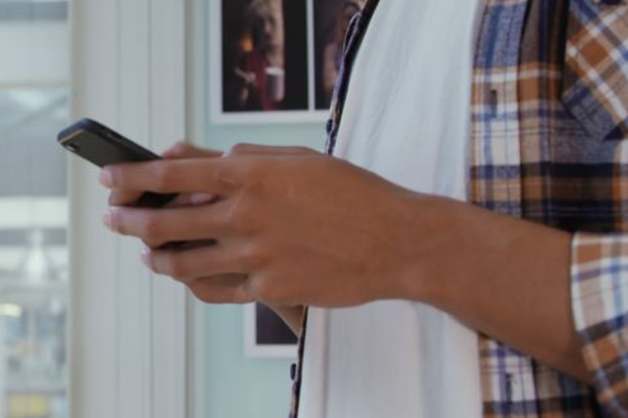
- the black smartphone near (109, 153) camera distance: 1380 mm.
